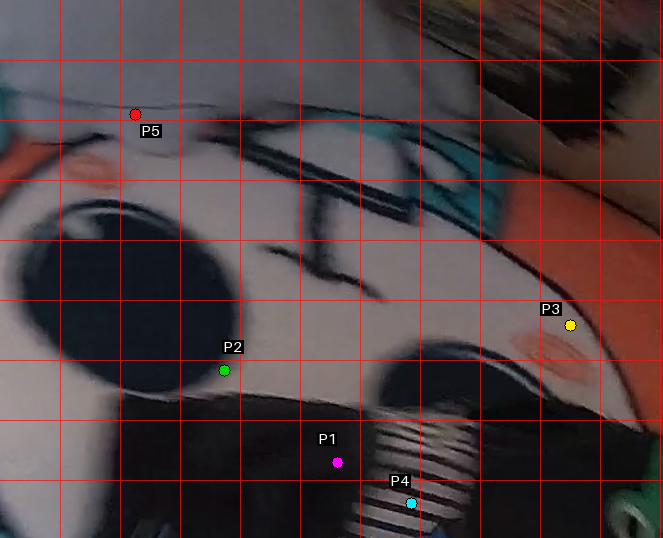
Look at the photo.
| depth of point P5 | 287 millimeters |
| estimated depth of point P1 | 172 millimeters |
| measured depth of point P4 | 181 millimeters |
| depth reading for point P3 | 297 millimeters |
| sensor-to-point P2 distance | 234 millimeters |
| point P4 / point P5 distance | 228 millimeters |
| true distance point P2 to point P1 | 79 millimeters |
